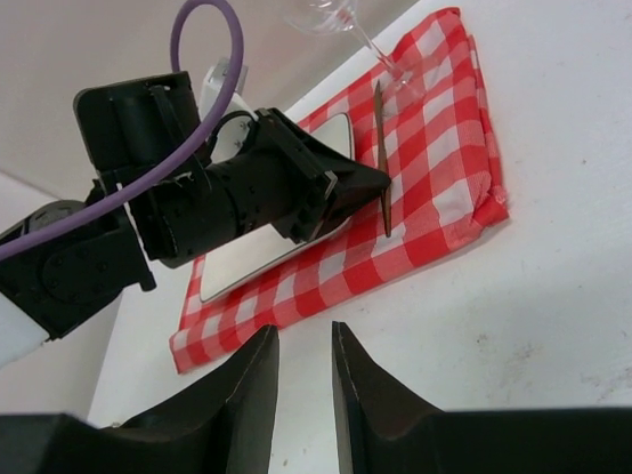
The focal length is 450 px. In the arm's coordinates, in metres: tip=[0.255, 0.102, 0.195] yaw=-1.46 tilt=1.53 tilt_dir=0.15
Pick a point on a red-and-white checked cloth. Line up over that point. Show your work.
Red-and-white checked cloth: pixel (448, 195)
Going straight down, the gripper lands at: (539, 440)
Offset right in the picture ≈ -0.002 m
Offset up in the picture ≈ 0.171 m
Picture right, in the arm's axes = (cos(yaw), sin(yaw)) = (cos(-1.46), sin(-1.46)) = (0.111, -0.994)
Picture up, in the arm's axes = (-sin(yaw), cos(yaw)) = (0.994, 0.111)
Move = offset right × picture right + offset up × picture up = -0.002 × (0.111, -0.994) + 0.171 × (0.994, 0.111) = (0.170, 0.021) m
New position = tip + move = (0.255, 0.102) + (0.170, 0.021) = (0.425, 0.123) m
Distance to move = √(0.170² + 0.021²) = 0.171 m
Lined up before the move (within 0.02 m)? 0.171 ≥ 0.02, so no
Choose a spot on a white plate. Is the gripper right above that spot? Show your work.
White plate: pixel (256, 252)
Going straight down, the gripper lands at: (539, 440)
Offset right in the picture ≈ -0.232 m
Offset up in the picture ≈ 0.247 m
Picture right, in the arm's axes = (cos(yaw), sin(yaw)) = (cos(-1.46), sin(-1.46)) = (0.111, -0.994)
Picture up, in the arm's axes = (-sin(yaw), cos(yaw)) = (0.994, 0.111)
Move = offset right × picture right + offset up × picture up = -0.232 × (0.111, -0.994) + 0.247 × (0.994, 0.111) = (0.220, 0.258) m
New position = tip + move = (0.255, 0.102) + (0.220, 0.258) = (0.475, 0.360) m
Distance to move = √(0.220² + 0.258²) = 0.339 m
Lined up (within 0.02 m)? 0.339 ≥ 0.02, so no
